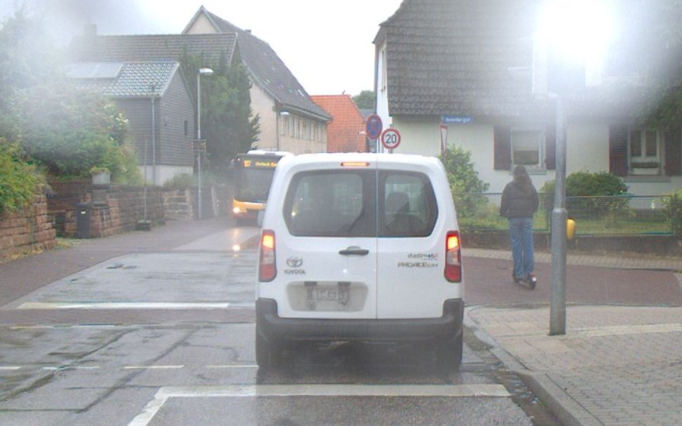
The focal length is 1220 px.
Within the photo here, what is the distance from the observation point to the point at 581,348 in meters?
11.4

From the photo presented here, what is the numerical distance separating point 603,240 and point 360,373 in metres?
17.1

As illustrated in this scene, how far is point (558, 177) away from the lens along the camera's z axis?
36.5m

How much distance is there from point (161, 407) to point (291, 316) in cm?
166

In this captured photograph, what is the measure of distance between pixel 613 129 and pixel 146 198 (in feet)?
53.2

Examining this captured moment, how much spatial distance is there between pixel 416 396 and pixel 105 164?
31228mm

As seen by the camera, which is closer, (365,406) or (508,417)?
(508,417)

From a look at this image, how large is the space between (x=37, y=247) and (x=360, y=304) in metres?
17.1

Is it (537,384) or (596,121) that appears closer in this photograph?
(537,384)

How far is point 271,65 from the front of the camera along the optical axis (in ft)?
32.4

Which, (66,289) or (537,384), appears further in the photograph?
(66,289)

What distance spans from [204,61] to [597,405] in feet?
187

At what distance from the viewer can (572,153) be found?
1431 inches

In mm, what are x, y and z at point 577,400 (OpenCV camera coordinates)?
(1575, 1194, 8071)

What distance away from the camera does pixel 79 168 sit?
38681mm

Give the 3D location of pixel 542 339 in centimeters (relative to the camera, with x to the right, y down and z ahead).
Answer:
(203, 122, 1220)

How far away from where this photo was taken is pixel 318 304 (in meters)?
10.0

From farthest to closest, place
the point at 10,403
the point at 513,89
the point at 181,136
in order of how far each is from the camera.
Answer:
the point at 181,136 > the point at 513,89 > the point at 10,403

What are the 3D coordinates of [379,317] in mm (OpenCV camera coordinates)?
(311, 817, 9975)

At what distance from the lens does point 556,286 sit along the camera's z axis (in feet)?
63.7

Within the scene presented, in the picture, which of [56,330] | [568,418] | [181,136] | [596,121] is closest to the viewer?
[568,418]

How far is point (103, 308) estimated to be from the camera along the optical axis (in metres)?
16.0

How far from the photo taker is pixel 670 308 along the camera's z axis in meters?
15.6
